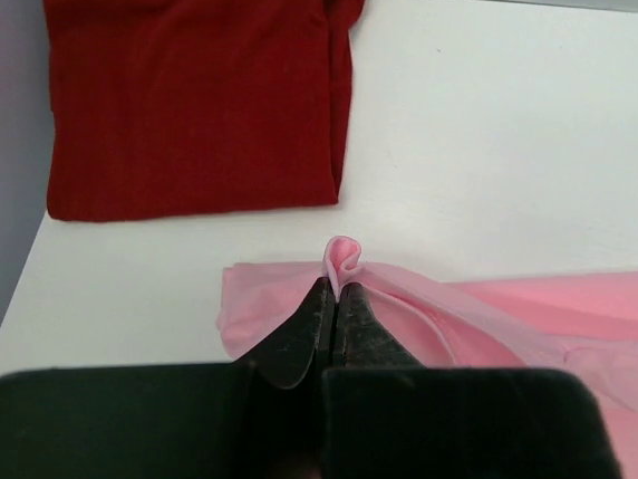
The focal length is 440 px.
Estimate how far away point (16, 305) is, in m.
0.350
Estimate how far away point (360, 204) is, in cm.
31.9
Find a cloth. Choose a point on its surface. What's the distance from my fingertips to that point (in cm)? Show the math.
Where the fingertips would meet: pixel (342, 289), depth ≈ 14.9 cm
Cloth: pixel (202, 79), depth ≈ 33.7 cm
Forward = object depth − fingertip depth = 33.7 − 14.9 = 18.8 cm
Right of the fingertips ≈ -11.7 cm
Down from the fingertips ≈ -14.2 cm
Straight-line distance = √(forward² + right² + down²) = √(18.8² + (-11.7)² + (-14.2)²) = 26.3 cm
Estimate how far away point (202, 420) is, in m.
0.032
